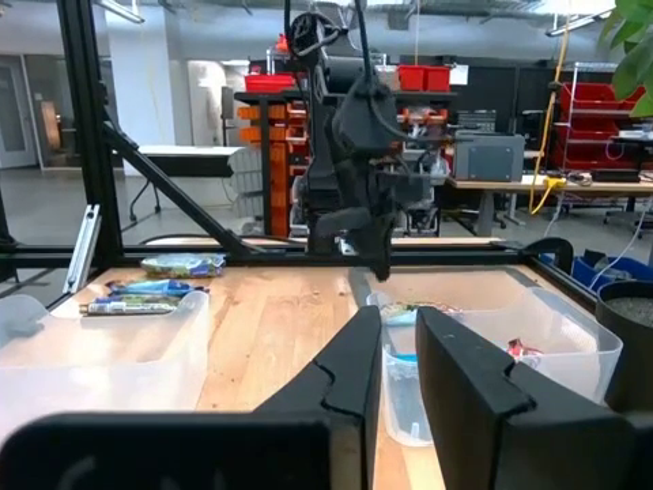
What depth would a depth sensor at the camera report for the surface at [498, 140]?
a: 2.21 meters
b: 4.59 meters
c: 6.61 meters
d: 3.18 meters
a

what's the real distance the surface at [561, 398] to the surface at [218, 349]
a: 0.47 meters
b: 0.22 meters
a

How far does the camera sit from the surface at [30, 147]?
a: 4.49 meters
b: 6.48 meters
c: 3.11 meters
a

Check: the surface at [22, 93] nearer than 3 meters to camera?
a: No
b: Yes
a

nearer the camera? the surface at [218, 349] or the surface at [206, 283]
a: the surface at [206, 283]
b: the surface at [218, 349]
b

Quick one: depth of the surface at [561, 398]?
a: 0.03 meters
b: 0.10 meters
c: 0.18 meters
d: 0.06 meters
d

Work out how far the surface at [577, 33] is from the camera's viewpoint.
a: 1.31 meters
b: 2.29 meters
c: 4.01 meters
c

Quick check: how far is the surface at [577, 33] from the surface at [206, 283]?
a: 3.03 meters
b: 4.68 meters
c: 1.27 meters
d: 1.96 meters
b

